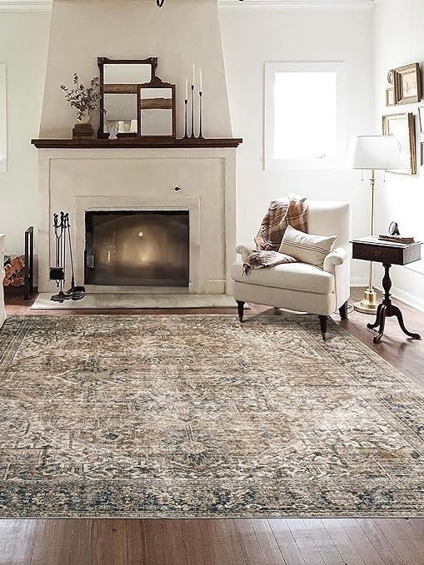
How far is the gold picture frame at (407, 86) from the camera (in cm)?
631.2
